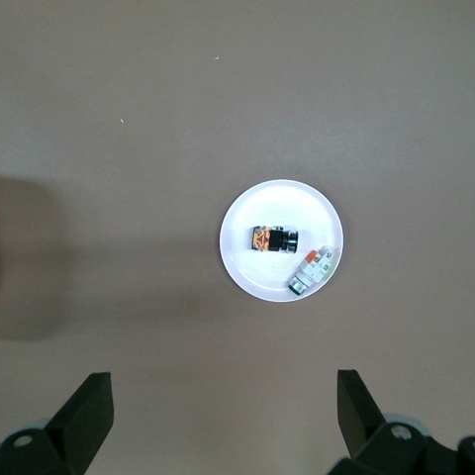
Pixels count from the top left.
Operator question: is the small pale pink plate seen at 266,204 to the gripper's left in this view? No.
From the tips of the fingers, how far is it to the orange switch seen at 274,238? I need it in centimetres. 40.5 cm.
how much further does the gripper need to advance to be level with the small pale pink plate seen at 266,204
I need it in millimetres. 425 mm.
